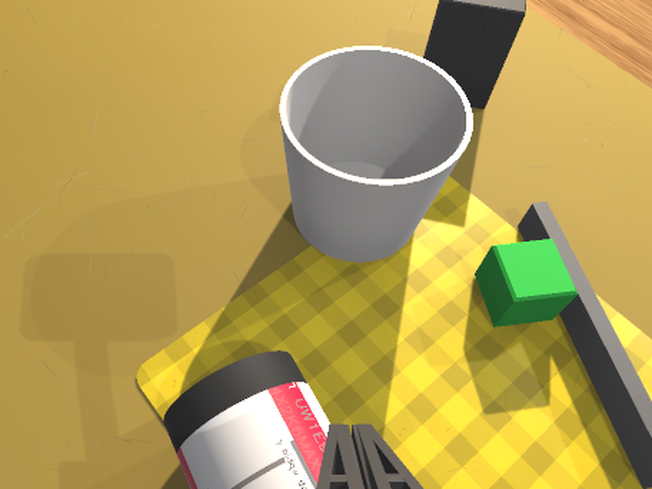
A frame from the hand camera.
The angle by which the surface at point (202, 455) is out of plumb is 45 deg.
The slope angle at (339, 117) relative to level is 84 deg.
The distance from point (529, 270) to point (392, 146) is 10 cm.
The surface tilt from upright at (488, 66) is 0 deg.
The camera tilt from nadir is 33 deg.
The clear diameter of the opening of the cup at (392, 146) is 8 cm.
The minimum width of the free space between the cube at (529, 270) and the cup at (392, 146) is 4 cm.
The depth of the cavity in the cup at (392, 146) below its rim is 7 cm.
